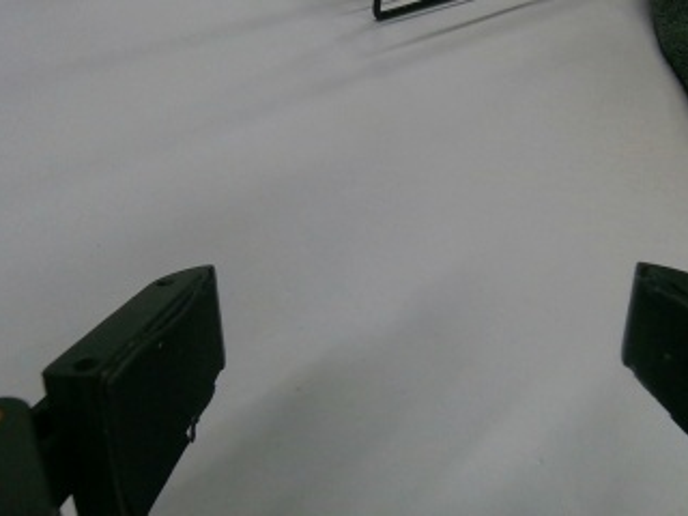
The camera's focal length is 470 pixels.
Which is at a greater distance from the camera, pixel (x=31, y=80) or pixel (x=663, y=48)?
=> pixel (x=663, y=48)
Which is at a greater distance from the camera, pixel (x=125, y=22) or pixel (x=536, y=418)?
=> pixel (x=125, y=22)
Which is at a greater distance from the camera, pixel (x=547, y=347) or pixel (x=656, y=76)?
=> pixel (x=656, y=76)
What's the depth to pixel (x=411, y=190), in cm? A rough figure will do. Just the number.
=> 19
